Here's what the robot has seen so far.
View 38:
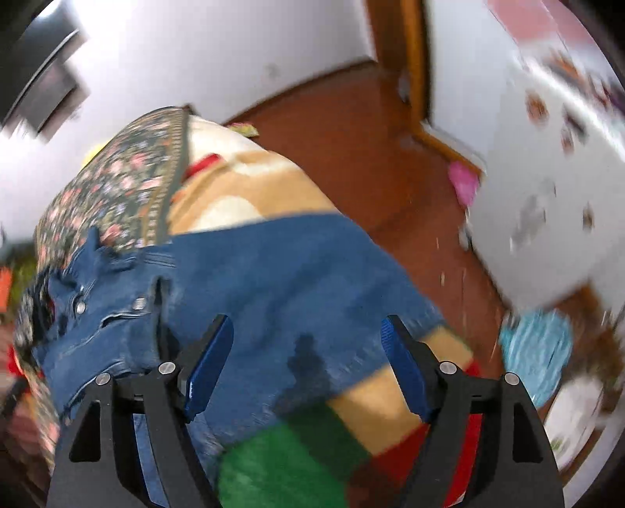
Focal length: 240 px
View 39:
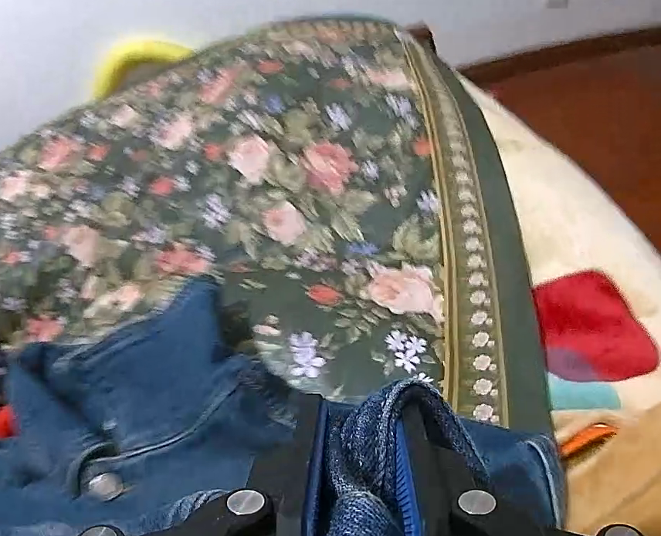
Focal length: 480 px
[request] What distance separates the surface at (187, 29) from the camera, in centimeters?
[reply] 112.5
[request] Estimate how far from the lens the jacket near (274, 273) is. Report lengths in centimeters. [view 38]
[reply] 18.9
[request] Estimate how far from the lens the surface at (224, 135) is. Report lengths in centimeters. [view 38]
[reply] 46.5
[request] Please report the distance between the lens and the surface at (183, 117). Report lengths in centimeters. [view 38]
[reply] 55.0
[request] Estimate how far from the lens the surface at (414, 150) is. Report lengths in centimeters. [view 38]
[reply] 89.2
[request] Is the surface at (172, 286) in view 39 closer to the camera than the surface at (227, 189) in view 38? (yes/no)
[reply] no
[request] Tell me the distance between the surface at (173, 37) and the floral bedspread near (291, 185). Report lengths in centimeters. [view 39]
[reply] 100.4
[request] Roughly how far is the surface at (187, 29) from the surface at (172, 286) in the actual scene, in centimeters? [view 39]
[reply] 106.9
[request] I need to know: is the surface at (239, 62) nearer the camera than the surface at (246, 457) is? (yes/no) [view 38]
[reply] no
